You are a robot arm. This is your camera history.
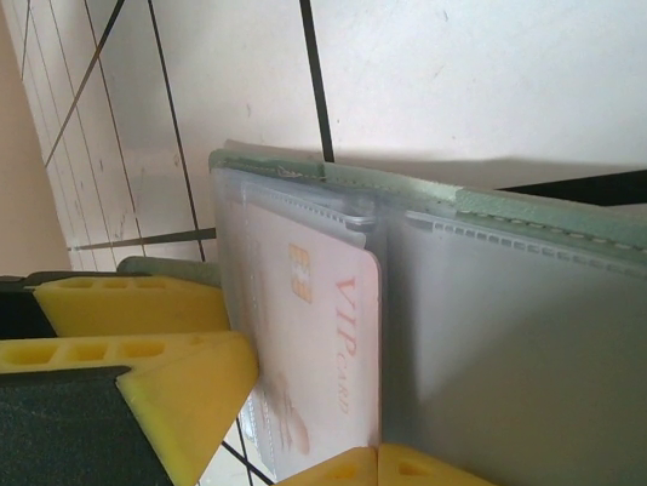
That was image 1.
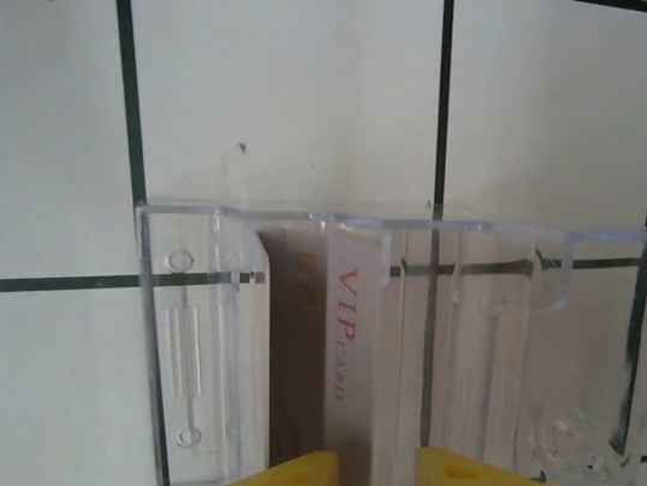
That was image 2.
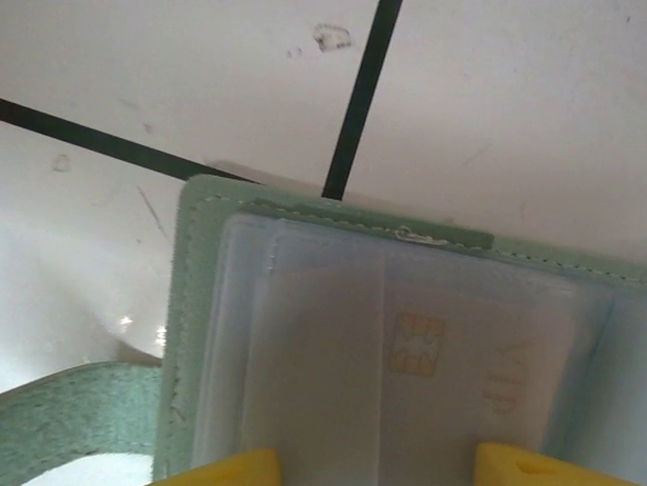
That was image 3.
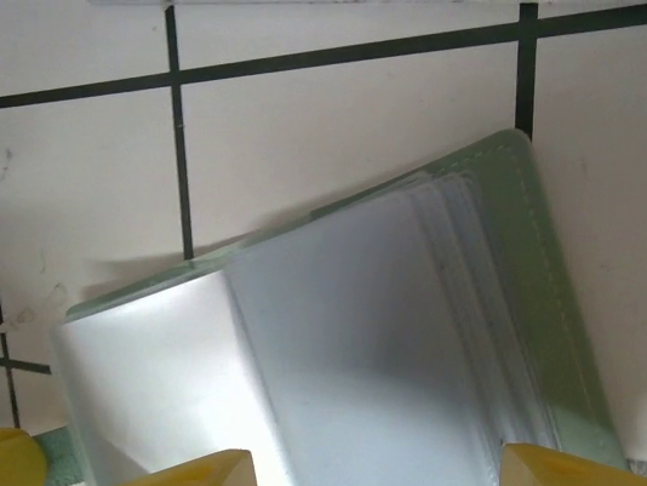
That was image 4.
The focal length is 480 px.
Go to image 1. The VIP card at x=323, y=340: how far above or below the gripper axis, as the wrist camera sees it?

Up by 18mm

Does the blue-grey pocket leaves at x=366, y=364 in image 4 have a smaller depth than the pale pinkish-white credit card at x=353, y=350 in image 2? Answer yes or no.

No

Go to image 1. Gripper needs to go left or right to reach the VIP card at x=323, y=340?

Left

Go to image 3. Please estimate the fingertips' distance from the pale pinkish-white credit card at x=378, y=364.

21mm

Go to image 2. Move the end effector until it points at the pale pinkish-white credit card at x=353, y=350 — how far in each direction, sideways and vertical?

Left by 5mm / up by 18mm

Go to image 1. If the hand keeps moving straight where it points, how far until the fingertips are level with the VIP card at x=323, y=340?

19mm

